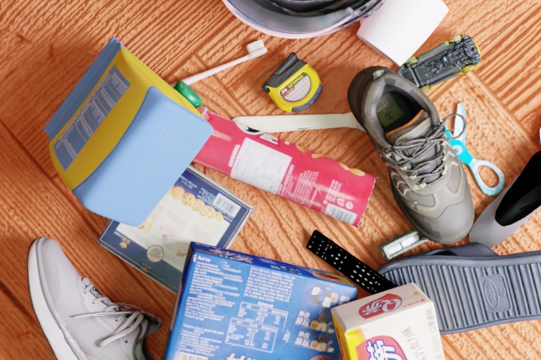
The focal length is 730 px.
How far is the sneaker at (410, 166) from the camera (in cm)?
84.0
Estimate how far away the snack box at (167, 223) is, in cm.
92.1
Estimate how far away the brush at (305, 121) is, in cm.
92.7
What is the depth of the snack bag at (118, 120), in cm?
86.8
